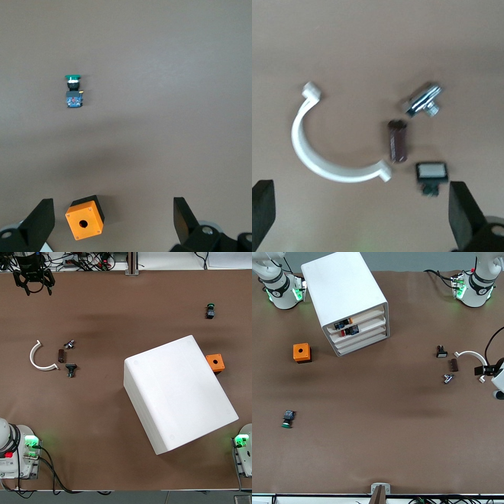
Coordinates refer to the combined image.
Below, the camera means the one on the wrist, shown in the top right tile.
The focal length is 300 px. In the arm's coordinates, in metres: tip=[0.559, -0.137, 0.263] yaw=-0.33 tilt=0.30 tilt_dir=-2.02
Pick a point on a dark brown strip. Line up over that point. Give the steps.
Dark brown strip: at (397, 141)
Spot straight below the gripper: (378, 58)
Gap right in the picture: about 0.026 m
Gap up in the picture: about -0.118 m
Picture right, in the arm's axes = (cos(yaw), sin(yaw)) = (cos(-0.33), sin(-0.33)) = (0.946, -0.324)
Picture up, in the arm's axes = (-sin(yaw), cos(yaw)) = (0.324, 0.946)
Move = gap right * picture right + gap up * picture up = 0.026 * (0.946, -0.324) + (-0.118) * (0.324, 0.946) = (-0.014, -0.120) m
Goal = tip + move = (0.559, -0.137) + (-0.014, -0.120) = (0.545, -0.257) m
Length of the move = sqrt((-0.014)^2 + (-0.120)^2) = 0.121 m
Lined up to begin with (within 0.02 m)? 0.121 >= 0.02, so no
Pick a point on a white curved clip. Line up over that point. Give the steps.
White curved clip: at (312, 160)
Spot straight below the gripper: (378, 58)
Gap right in the picture: about -0.109 m
Gap up in the picture: about -0.163 m
Picture right, in the arm's axes = (cos(yaw), sin(yaw)) = (cos(-0.33), sin(-0.33)) = (0.946, -0.324)
Picture up, in the arm's axes = (-sin(yaw), cos(yaw)) = (0.324, 0.946)
Move = gap right * picture right + gap up * picture up = -0.109 * (0.946, -0.324) + (-0.163) * (0.324, 0.946) = (-0.156, -0.119) m
Goal = tip + move = (0.559, -0.137) + (-0.156, -0.119) = (0.403, -0.256) m
Length of the move = sqrt((-0.156)^2 + (-0.119)^2) = 0.196 m
Lined up to begin with (within 0.02 m)? 0.196 >= 0.02, so no
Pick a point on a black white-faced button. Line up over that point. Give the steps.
Black white-faced button: at (432, 172)
Spot straight below the gripper: (378, 58)
Gap right in the picture: about 0.081 m
Gap up in the picture: about -0.180 m
Picture right, in the arm's axes = (cos(yaw), sin(yaw)) = (cos(-0.33), sin(-0.33)) = (0.946, -0.324)
Picture up, in the arm's axes = (-sin(yaw), cos(yaw)) = (0.324, 0.946)
Move = gap right * picture right + gap up * picture up = 0.081 * (0.946, -0.324) + (-0.180) * (0.324, 0.946) = (0.018, -0.197) m
Goal = tip + move = (0.559, -0.137) + (0.018, -0.197) = (0.577, -0.334) m
Length of the move = sqrt(0.018^2 + (-0.197)^2) = 0.198 m
Lined up to begin with (within 0.02 m)? 0.198 >= 0.02, so no
